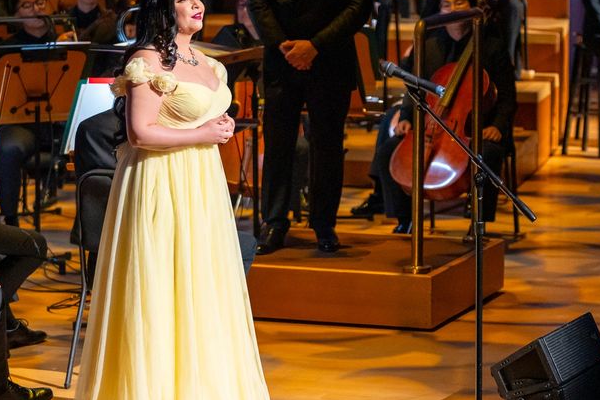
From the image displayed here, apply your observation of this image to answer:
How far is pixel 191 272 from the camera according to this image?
28.7ft

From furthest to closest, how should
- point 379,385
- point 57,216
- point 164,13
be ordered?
point 57,216
point 379,385
point 164,13

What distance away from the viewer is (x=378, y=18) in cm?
1936

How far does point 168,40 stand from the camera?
8737 mm

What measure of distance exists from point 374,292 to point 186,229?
3.14 metres

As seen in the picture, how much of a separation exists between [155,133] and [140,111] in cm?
7

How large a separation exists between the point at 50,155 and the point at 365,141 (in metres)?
3.55

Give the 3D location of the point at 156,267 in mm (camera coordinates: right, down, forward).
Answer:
(-381, 179, 8670)

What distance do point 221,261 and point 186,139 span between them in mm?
384

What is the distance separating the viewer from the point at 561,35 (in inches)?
825

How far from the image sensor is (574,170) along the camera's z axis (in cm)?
1882

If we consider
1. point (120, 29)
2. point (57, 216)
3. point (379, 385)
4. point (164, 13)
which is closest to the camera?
point (164, 13)

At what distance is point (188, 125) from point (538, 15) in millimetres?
14216

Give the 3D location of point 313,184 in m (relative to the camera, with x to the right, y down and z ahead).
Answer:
(0.05, -0.06, 12.42)

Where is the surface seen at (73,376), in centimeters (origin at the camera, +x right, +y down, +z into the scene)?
(-73, 57, 1049)

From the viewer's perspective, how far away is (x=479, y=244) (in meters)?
8.21

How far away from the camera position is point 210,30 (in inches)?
807

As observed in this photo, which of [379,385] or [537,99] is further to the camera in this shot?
[537,99]

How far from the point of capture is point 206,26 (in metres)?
20.8

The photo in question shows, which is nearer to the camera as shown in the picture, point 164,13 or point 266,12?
point 164,13

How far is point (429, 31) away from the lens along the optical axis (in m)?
15.0

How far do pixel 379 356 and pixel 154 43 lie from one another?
258cm

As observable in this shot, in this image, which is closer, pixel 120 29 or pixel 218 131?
pixel 218 131
